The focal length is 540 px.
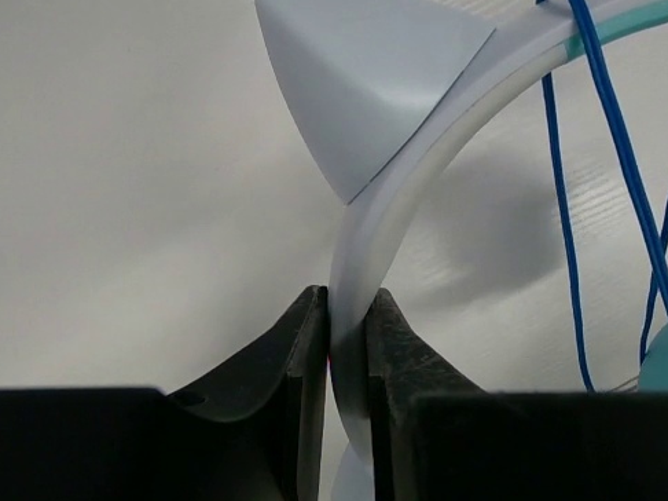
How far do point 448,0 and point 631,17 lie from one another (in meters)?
0.16

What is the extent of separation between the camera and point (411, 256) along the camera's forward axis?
0.879 feet

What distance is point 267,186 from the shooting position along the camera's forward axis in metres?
0.25

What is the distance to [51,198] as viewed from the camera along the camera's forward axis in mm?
250

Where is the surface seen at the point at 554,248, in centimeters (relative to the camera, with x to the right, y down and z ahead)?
(11.5, -0.1, 27.2)

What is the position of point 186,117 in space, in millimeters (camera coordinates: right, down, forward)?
(-66, -60, 244)

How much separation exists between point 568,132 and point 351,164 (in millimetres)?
186

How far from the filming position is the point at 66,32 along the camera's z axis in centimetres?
23.2

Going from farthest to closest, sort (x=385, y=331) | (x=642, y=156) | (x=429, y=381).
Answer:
1. (x=642, y=156)
2. (x=385, y=331)
3. (x=429, y=381)

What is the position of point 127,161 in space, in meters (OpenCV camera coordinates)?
(-0.093, -0.040, 0.247)

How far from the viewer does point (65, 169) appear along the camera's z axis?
24.7 cm

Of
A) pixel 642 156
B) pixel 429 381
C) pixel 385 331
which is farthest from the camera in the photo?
pixel 642 156

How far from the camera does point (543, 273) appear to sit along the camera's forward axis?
0.28m

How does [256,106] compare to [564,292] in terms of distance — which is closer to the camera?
[256,106]

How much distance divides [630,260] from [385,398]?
0.25m

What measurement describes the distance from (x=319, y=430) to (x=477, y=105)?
7.9 centimetres

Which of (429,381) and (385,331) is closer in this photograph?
(429,381)

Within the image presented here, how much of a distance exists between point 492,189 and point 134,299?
0.598 feet

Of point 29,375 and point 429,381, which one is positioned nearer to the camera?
point 429,381

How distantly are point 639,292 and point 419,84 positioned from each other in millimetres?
240

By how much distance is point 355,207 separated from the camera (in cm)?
11.7

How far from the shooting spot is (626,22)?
0.09m

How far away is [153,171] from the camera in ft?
0.82
